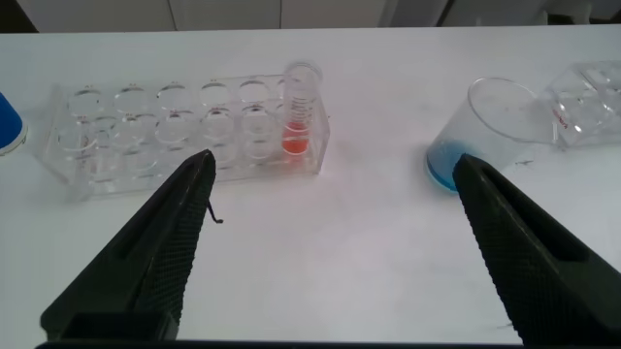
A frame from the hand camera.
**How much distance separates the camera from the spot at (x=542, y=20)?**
about 160.4 cm

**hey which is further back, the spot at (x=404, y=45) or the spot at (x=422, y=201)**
the spot at (x=404, y=45)

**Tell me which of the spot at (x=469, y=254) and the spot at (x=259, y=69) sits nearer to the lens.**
the spot at (x=469, y=254)

